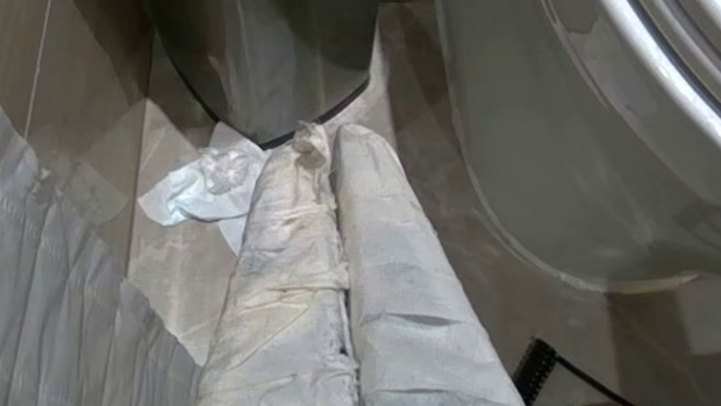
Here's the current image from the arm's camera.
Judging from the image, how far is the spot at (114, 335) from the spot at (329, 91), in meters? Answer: 0.432m
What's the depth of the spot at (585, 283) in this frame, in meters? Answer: 0.752m
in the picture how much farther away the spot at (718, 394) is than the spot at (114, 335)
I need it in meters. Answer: 0.339m
